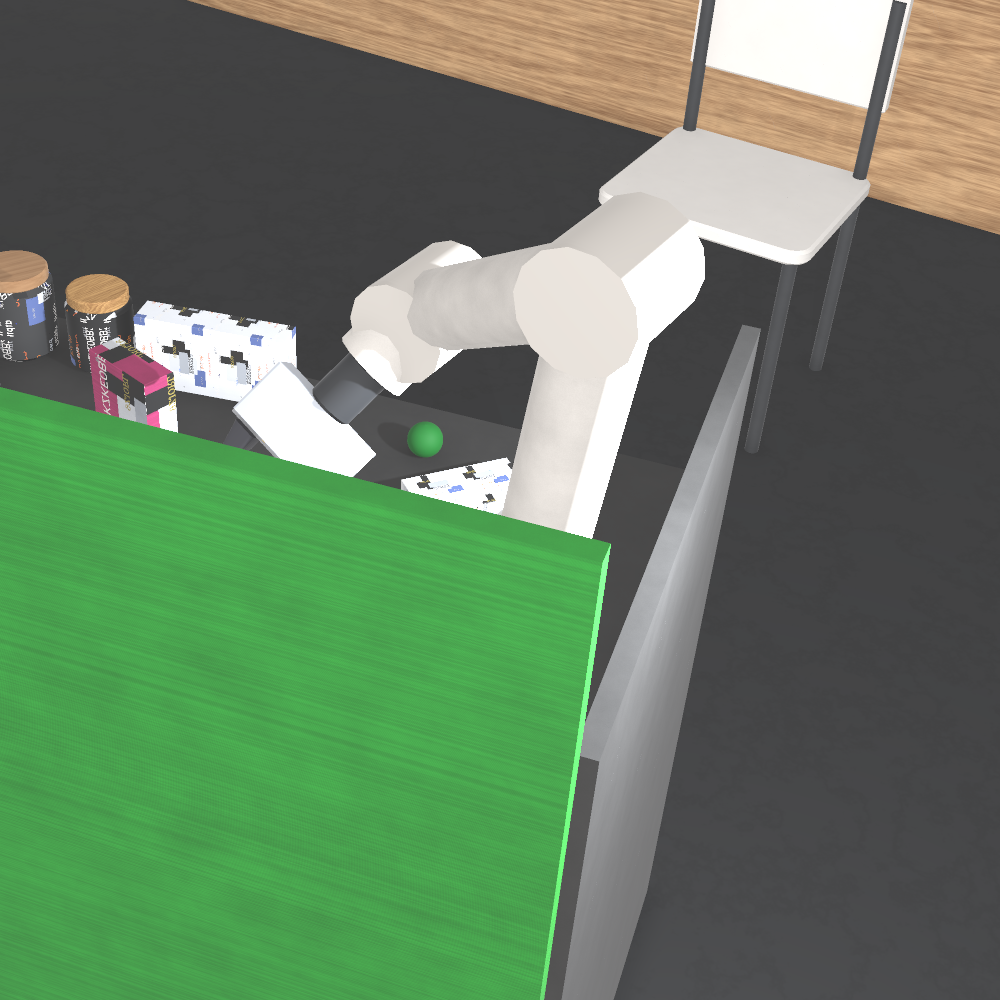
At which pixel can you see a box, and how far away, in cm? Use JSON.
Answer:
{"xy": [212, 348], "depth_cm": 171.2}

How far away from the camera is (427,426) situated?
5.465 feet

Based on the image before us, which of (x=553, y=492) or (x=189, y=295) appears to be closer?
(x=553, y=492)

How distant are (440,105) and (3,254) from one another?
2743 mm

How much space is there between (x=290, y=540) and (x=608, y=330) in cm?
24.6

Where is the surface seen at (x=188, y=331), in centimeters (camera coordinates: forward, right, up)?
(170.5, -35.5, 19.2)

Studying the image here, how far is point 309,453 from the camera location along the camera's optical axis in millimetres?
1316

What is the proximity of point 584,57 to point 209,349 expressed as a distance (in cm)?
283.4

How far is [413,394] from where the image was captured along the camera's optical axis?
313.5 cm

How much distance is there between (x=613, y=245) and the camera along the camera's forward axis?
0.950 meters

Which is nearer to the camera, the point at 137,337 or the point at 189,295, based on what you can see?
the point at 137,337

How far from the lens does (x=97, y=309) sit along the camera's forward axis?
171.8cm

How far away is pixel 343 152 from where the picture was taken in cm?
404.6

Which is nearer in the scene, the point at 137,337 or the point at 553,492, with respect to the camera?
the point at 553,492

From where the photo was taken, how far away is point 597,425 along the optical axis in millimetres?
1039

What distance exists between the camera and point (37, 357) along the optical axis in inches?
70.27

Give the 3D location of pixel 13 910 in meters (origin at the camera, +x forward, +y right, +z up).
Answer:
(1.339, -0.435, -0.367)

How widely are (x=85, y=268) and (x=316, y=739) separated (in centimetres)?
261.9

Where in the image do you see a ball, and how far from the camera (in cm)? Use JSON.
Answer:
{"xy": [425, 439], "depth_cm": 166.0}
